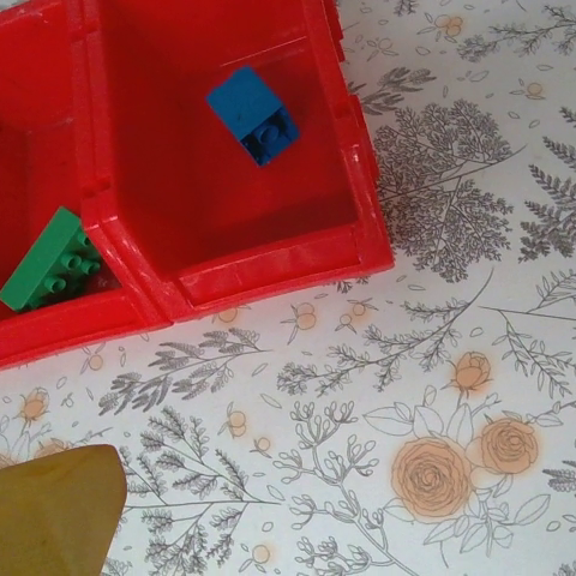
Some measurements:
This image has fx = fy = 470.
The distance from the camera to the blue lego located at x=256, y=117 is 25.3 cm.
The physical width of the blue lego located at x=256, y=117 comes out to 3.1 cm.
